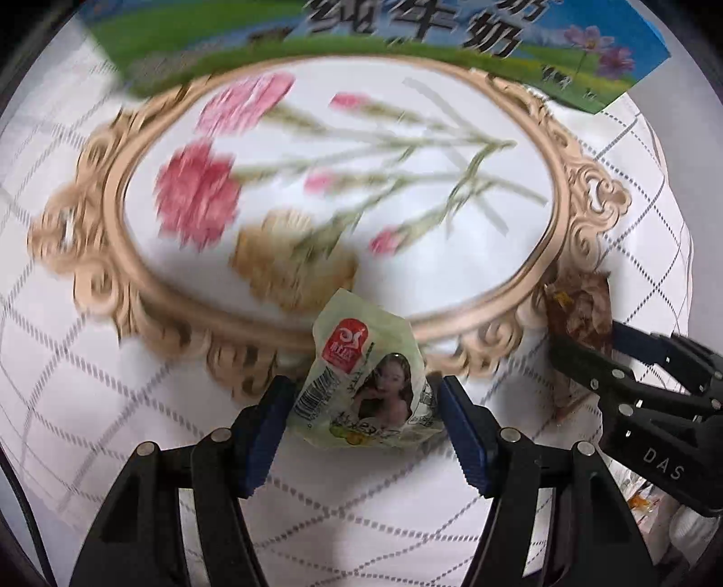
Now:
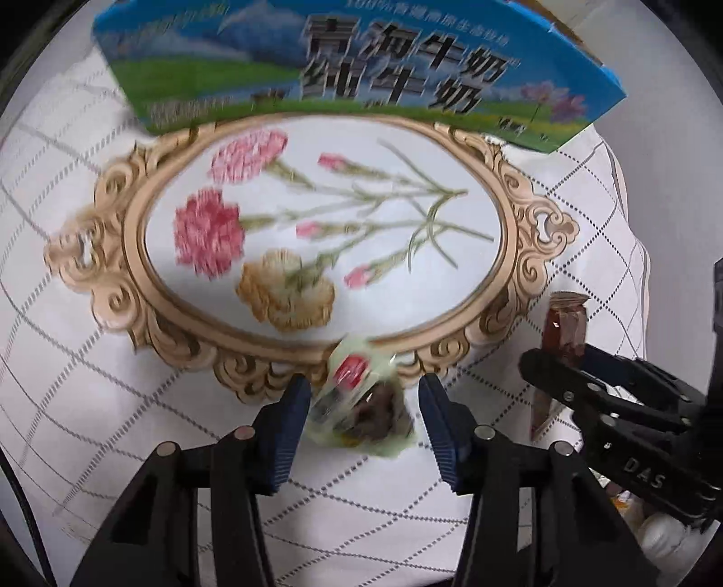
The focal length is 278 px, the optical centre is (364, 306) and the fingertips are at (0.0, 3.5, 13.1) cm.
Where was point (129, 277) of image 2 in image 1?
[111, 255]
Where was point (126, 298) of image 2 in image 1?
[108, 280]
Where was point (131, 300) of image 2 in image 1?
[114, 282]
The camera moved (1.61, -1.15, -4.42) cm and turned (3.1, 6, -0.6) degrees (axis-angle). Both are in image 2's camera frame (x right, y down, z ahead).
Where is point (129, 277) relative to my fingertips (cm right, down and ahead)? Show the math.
In image 1: (111, 255)
Lens distortion: significant, but it mostly cancels in the depth
Corrected for the turn = (111, 255) rotated by (-3.1, -6, 0.6) degrees = (55, 263)
Shift in x = 55 - 129 = -74 px
Pixels from centre = 55 - 364 = -309 px
Depth = (focal length * move right - pixels from centre * move ahead) / shift = (278 * 1.61 - (-309) * (-4.42)) / (-74) = (447.58 - 1365.78) / (-74) = -918.2 / (-74) = 12.4 cm
Right of the camera: about -14.4 cm
Down from the camera: about -1.8 cm
From the fingertips = (right, down, depth) - fingertips = (-14.4, -1.8, 12.4) - (0.0, 3.5, 13.1) = (-14.4, -5.3, -0.7) cm
Between the fingers? no
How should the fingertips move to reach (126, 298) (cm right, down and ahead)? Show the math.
In image 1: (108, 280)
Lens distortion: significant, but it mostly cancels in the depth
Corrected for the turn = (108, 280) rotated by (-3.1, -6, 0.6) degrees = (50, 290)
Shift in x = 50 - 126 = -76 px
Pixels from centre = 50 - 364 = -314 px
Depth = (focal length * move right - pixels from centre * move ahead) / shift = (278 * 1.61 - (-314) * (-4.42)) / (-76) = (447.58 - 1387.88) / (-76) = -940.3 / (-76) = 12.4 cm
Right of the camera: about -14.6 cm
Down from the camera: about -0.5 cm
From the fingertips = (right, down, depth) - fingertips = (-14.6, -0.5, 12.4) - (0.0, 3.5, 13.1) = (-14.6, -4.0, -0.7) cm
Between the fingers? no
